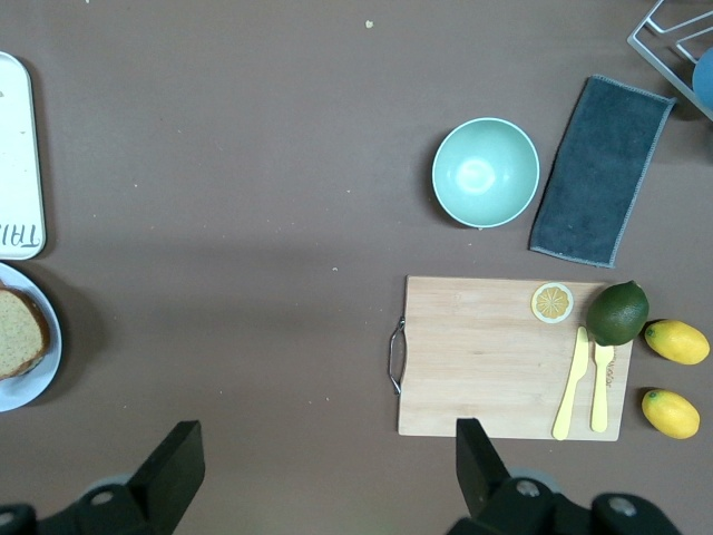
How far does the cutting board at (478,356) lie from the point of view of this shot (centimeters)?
about 60.9cm
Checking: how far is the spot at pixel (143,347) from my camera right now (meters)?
about 0.614m
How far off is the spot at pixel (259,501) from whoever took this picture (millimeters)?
about 656mm
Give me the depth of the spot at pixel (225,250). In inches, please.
about 23.3in
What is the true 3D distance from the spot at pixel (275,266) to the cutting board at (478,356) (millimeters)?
about 311mm
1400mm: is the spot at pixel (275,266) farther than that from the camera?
no
